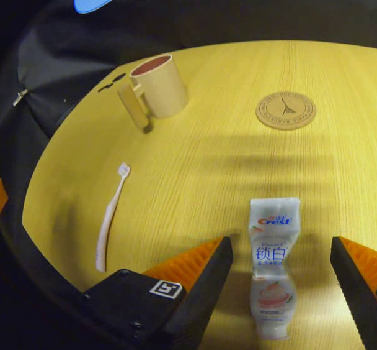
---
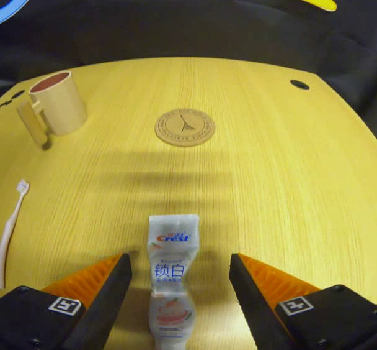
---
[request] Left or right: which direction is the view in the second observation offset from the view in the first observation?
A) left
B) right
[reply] B
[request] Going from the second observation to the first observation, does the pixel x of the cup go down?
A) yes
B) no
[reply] B
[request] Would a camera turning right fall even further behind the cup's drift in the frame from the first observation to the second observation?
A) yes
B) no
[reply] A
